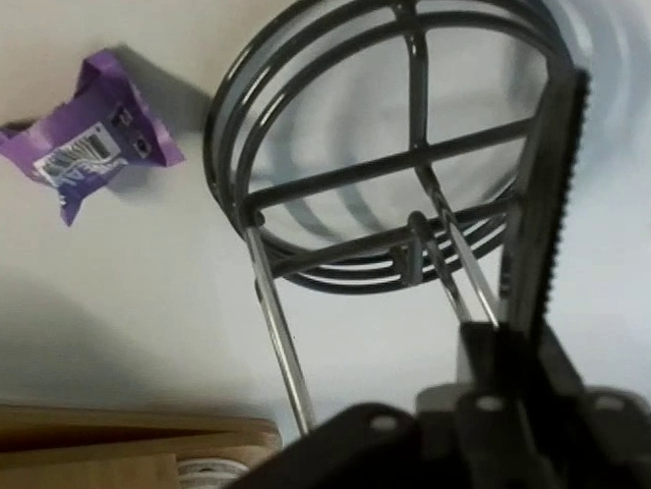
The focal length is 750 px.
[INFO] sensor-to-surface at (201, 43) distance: 28.7 centimeters.
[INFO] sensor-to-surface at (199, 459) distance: 44.6 centimeters.
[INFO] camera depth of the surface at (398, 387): 52.4 centimeters.
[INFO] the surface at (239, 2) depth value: 27.8 centimeters.
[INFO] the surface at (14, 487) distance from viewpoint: 39.9 centimeters.
